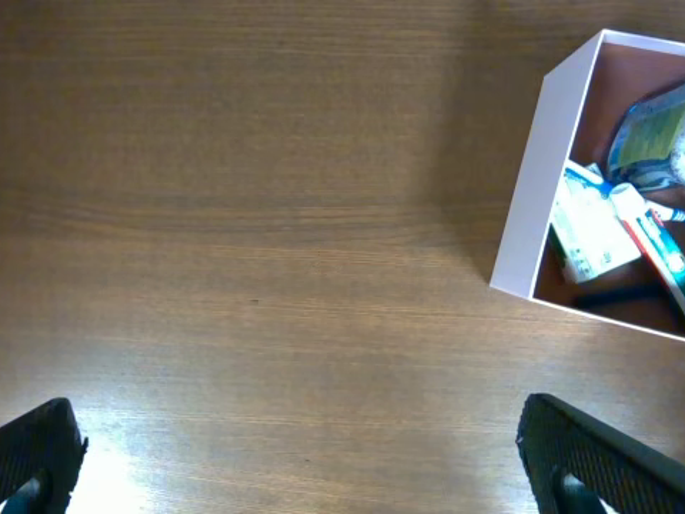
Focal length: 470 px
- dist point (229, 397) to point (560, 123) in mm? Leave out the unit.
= 366
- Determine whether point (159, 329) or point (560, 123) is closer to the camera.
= point (560, 123)
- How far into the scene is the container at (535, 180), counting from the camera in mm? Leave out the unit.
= 373
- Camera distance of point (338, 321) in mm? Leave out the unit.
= 431
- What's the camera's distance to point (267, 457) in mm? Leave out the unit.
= 437
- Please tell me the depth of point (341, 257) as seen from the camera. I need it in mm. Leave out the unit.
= 429
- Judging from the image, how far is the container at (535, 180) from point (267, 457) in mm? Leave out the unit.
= 342
